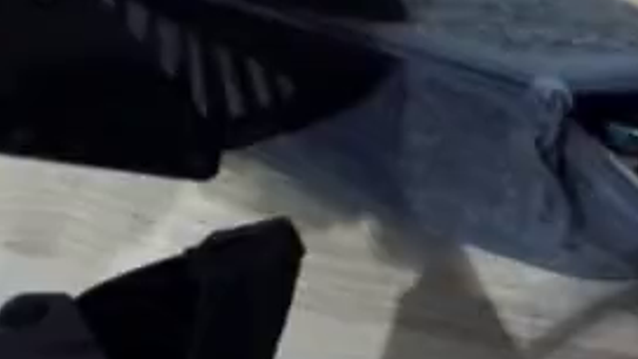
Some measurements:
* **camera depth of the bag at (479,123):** 22.7 centimeters
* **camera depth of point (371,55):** 22.6 centimeters
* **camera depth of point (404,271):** 30.7 centimeters
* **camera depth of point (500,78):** 21.6 centimeters
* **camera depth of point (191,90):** 20.0 centimeters
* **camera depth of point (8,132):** 18.9 centimeters
